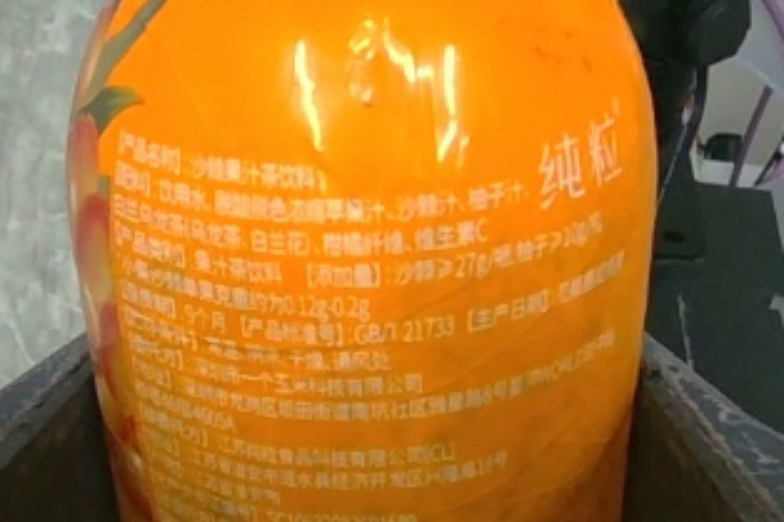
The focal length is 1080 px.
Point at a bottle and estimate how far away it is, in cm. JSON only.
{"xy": [365, 133], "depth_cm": 8.9}
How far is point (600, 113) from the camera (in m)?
0.098
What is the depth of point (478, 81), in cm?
9.1
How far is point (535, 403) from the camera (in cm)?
10.3
